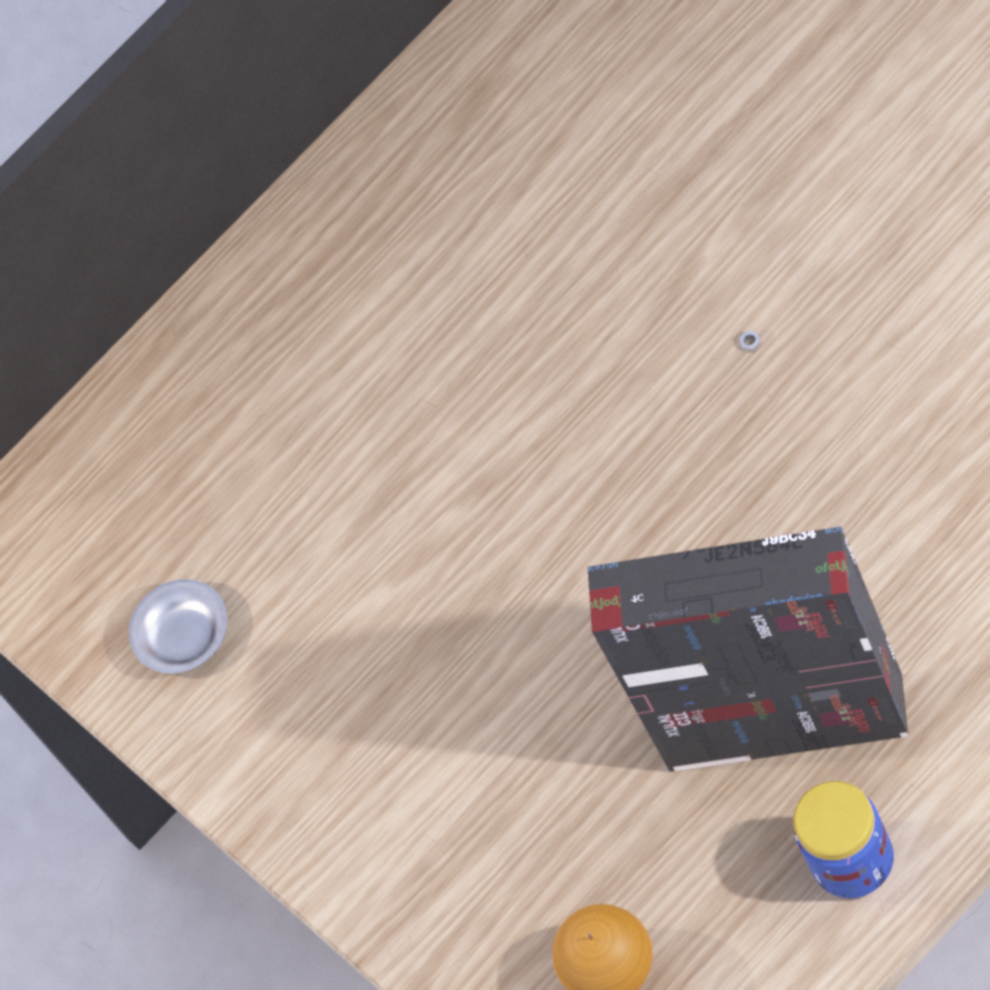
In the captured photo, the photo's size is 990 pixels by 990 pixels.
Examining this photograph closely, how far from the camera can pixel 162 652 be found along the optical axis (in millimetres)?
3612

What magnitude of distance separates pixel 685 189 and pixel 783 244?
106mm

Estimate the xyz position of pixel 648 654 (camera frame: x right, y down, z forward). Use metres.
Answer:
(0.117, 0.121, 3.252)

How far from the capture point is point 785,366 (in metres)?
3.59

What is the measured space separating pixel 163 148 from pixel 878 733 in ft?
2.62

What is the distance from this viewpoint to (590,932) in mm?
3329

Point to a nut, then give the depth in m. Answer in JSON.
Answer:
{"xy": [747, 337], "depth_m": 3.604}

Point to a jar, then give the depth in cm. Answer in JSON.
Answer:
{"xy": [842, 840], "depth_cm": 328.7}

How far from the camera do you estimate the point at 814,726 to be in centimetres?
338.6

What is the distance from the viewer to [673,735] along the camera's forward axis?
11.112ft

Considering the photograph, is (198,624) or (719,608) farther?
(198,624)

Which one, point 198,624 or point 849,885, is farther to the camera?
point 198,624

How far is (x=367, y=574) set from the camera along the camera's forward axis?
11.813 feet

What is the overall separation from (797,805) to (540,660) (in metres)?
0.31

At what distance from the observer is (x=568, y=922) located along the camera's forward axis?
334.8 centimetres

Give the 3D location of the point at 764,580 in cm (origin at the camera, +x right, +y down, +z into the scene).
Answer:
(20.1, 6.4, 319.3)

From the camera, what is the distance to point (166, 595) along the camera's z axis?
362.5 cm

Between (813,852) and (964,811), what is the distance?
0.15 meters
